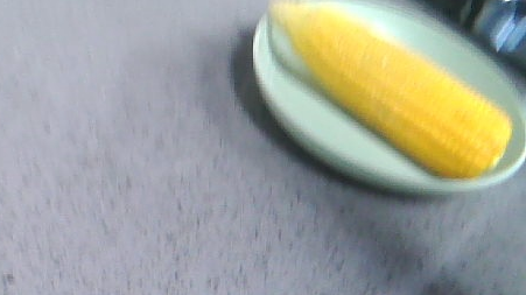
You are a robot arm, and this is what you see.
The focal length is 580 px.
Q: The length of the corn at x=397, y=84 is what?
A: 18 centimeters
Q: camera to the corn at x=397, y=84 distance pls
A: 37 centimeters
